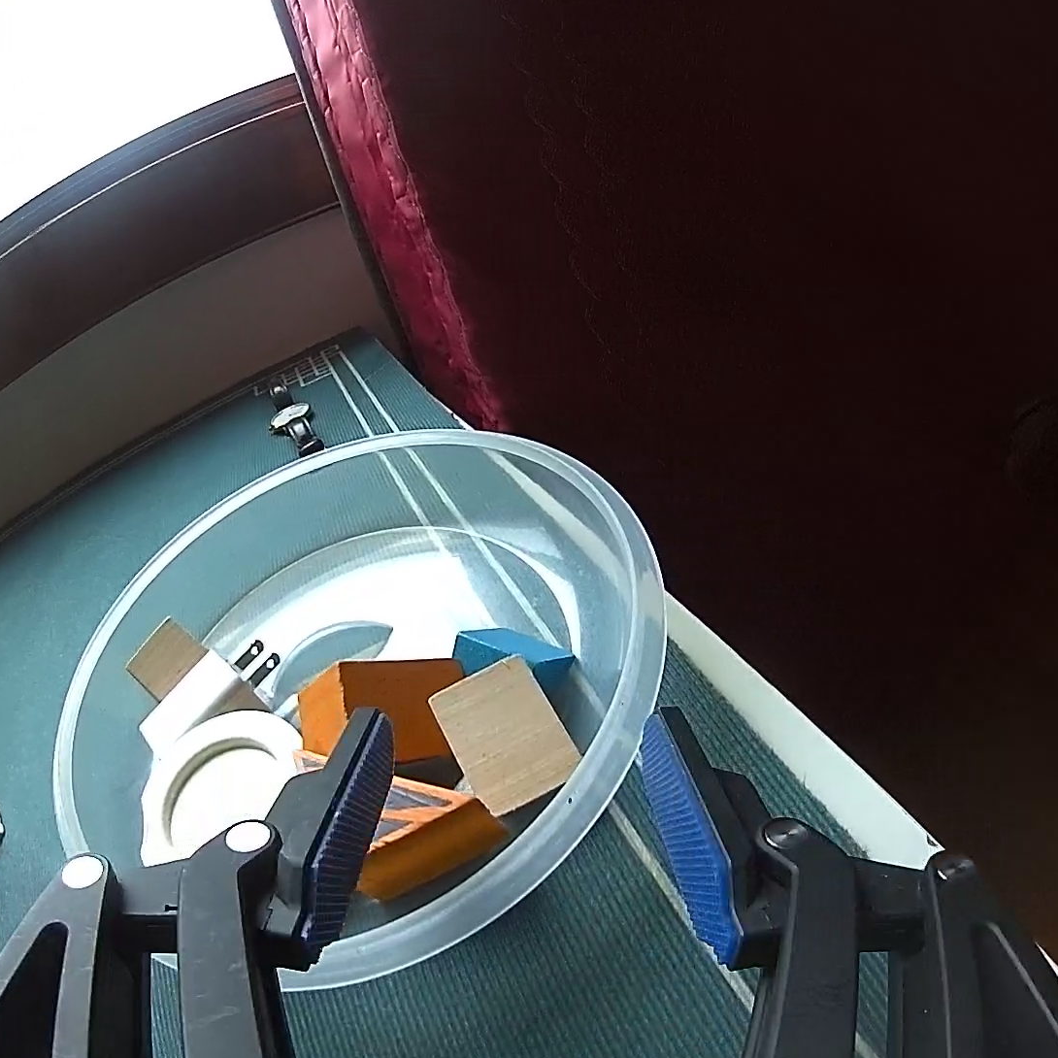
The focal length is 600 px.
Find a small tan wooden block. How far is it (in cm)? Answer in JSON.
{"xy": [510, 742], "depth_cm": 15.8}
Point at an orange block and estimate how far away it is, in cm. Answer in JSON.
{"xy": [397, 689], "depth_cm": 16.8}
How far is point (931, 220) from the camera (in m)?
0.379
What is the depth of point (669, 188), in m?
0.292
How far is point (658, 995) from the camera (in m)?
0.116
